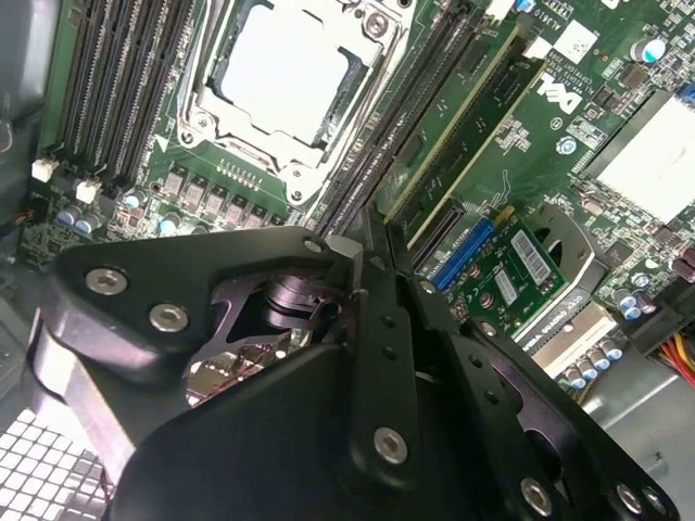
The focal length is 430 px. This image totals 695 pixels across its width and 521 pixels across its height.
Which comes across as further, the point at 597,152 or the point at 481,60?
the point at 597,152

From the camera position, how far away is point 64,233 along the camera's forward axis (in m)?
0.227

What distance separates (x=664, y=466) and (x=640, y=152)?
15.1 centimetres

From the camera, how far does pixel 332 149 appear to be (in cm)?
19.2

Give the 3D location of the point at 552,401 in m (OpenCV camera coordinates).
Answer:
(0.049, 0.035, 0.102)

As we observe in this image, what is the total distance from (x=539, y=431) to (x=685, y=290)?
16.8cm

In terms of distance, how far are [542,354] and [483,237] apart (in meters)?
0.090

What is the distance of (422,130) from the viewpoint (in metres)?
0.187

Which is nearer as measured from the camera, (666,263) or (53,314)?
(53,314)

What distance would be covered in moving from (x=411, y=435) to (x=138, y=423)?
0.042m

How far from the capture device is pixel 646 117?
0.174 metres

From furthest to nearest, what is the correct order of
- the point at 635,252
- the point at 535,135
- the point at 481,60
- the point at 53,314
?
the point at 635,252 > the point at 535,135 > the point at 481,60 > the point at 53,314

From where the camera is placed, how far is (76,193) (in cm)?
19.4

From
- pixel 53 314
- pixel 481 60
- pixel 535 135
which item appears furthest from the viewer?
pixel 535 135

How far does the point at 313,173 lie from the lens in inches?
7.83

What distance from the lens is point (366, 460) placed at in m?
0.061

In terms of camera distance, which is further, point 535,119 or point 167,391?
point 535,119

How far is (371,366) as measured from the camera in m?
0.080

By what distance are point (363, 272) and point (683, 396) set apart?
196mm

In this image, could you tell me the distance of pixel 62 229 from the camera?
0.225 metres

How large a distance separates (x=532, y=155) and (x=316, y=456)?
173 millimetres

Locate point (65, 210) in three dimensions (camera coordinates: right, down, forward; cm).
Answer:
(-14.0, -2.4, 21.2)

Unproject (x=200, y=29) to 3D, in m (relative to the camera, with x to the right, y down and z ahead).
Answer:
(-0.058, -0.091, 0.171)
